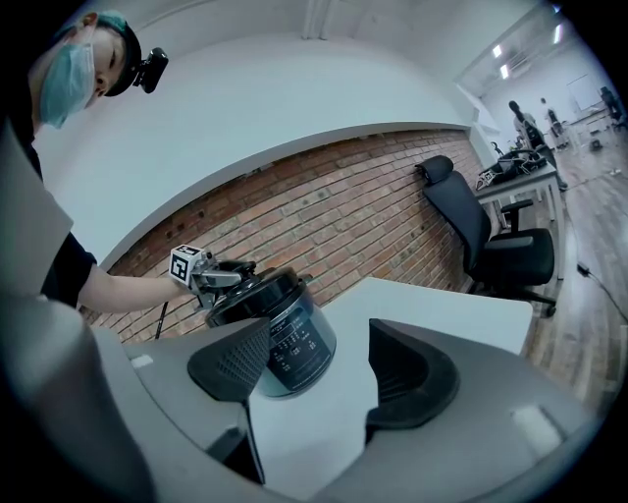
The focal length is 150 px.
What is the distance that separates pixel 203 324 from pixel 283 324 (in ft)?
1.880

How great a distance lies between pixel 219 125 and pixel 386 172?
2.900 feet

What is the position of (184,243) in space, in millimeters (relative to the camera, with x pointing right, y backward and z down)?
(-588, -536, -22)

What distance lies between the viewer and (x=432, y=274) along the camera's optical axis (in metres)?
0.772

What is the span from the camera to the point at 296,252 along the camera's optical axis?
63.0 cm

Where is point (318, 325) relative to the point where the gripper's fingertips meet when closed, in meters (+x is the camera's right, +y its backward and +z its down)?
(0.011, -0.170, 0.102)

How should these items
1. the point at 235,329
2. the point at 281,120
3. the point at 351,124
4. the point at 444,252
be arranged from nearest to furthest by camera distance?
the point at 235,329, the point at 281,120, the point at 351,124, the point at 444,252

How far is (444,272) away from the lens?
797 millimetres

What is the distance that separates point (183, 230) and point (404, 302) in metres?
0.900

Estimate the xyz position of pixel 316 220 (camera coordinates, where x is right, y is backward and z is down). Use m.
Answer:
(0.000, -0.659, -0.124)

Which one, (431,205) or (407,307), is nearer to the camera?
(407,307)

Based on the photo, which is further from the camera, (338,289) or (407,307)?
(338,289)

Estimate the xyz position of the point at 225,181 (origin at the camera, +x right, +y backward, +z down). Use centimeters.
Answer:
(-38.7, -54.0, -28.3)

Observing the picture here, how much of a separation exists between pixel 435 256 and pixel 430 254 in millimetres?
52

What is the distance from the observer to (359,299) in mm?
524

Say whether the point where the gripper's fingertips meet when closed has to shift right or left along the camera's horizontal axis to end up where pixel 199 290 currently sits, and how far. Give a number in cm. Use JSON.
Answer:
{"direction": "left", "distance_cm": 25.7}

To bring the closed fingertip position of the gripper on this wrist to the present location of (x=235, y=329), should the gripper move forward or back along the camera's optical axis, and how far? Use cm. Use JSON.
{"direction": "back", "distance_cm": 3.6}

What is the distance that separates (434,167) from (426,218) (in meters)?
0.319

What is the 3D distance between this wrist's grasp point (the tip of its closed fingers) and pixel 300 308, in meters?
0.168

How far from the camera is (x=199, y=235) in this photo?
0.554 m

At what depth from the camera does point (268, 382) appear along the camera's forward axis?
20.8 centimetres

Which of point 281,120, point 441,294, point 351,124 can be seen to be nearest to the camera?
point 441,294

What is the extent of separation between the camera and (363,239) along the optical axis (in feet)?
2.279

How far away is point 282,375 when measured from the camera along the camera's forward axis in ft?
0.673

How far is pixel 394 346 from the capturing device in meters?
0.065

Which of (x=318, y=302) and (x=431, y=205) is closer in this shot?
(x=318, y=302)

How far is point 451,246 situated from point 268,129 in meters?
1.293
